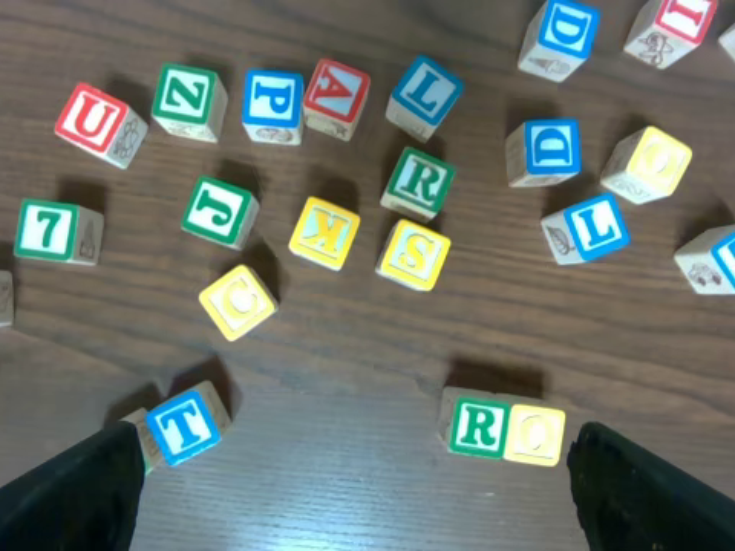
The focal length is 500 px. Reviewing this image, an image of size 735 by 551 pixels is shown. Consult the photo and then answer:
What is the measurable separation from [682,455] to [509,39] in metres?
0.273

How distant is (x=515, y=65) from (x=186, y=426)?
0.918 ft

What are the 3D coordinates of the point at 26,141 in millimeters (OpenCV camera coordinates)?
(-197, -78, 279)

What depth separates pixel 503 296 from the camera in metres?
0.297

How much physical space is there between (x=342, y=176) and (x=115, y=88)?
0.142m

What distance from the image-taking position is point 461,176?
0.298 metres

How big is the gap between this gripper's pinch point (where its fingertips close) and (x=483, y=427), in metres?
0.186

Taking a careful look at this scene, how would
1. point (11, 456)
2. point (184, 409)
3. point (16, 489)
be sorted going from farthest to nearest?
point (11, 456)
point (184, 409)
point (16, 489)

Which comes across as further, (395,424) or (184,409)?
(395,424)

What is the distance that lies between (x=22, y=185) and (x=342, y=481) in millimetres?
251

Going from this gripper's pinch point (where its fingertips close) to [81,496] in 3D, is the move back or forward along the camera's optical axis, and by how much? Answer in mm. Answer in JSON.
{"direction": "back", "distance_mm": 19}

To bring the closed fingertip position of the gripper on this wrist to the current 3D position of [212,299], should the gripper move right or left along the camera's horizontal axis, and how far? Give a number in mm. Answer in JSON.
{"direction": "left", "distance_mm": 77}

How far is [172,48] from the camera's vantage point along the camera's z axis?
28.8 centimetres

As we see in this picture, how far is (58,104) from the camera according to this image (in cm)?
28.2

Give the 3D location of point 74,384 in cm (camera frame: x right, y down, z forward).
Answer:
(-16.7, 6.2, 27.6)

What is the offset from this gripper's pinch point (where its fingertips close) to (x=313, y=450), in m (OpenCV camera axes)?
(-0.028, 0.067, 0.190)

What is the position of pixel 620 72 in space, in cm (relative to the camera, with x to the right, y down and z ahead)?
(15.6, -12.5, 30.9)

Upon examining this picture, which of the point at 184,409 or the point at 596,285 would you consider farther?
the point at 596,285

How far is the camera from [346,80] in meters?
0.265

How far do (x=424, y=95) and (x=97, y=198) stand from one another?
7.66 inches

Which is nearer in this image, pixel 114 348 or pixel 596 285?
pixel 114 348

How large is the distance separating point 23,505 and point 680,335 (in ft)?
1.107

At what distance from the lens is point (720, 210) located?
311 mm

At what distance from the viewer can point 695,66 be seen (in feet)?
1.030

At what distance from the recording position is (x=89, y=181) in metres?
0.281

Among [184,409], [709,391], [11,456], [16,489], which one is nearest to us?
[16,489]

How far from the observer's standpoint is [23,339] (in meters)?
0.275
